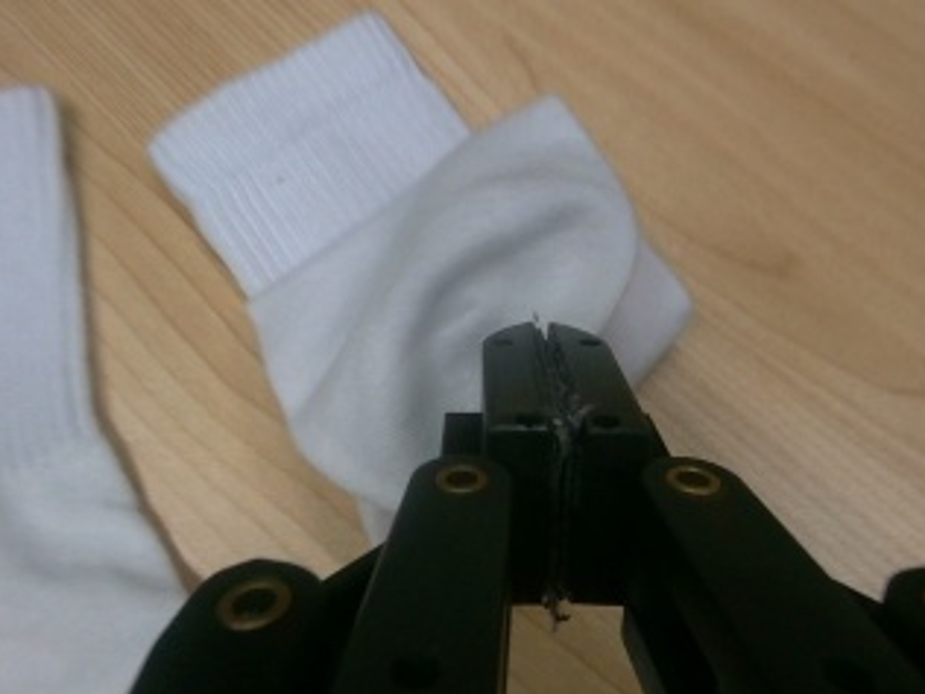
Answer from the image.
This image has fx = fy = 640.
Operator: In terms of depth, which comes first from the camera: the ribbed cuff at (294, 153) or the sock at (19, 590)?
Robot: Of the ribbed cuff at (294, 153) and the sock at (19, 590), the one in front from the camera's view is the sock.
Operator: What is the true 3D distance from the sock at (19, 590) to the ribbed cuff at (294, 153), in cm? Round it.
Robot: The segment joining the sock at (19, 590) and the ribbed cuff at (294, 153) has a length of 11 cm.
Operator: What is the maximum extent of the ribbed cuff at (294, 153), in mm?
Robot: Tip to tip, the ribbed cuff at (294, 153) measures about 66 mm.
